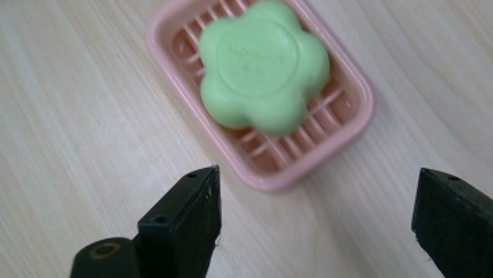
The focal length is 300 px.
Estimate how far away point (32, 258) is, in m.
0.187
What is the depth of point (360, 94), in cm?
15.4
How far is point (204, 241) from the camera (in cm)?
7.9
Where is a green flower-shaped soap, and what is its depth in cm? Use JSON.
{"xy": [266, 59], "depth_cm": 13.5}
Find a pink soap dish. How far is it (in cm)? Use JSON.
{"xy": [271, 161], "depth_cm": 15.9}
